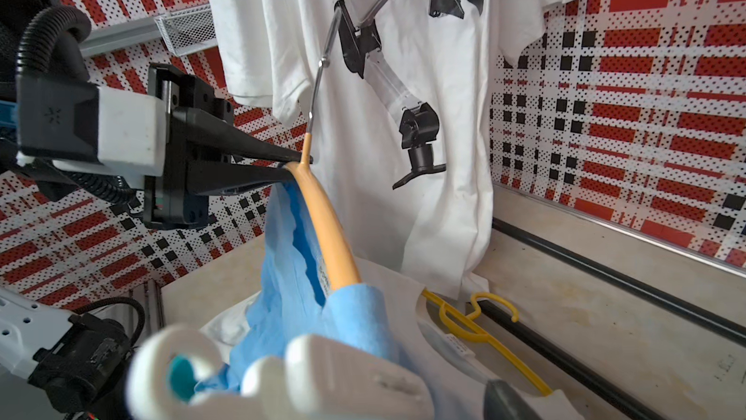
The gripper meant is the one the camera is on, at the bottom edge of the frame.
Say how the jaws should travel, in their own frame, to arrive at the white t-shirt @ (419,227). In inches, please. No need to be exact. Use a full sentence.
In the gripper frame, the offset from the fingertips to the white t-shirt @ (419,227) is 3 inches right, 5 inches down and 16 inches forward.

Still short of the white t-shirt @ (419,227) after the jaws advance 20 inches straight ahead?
no

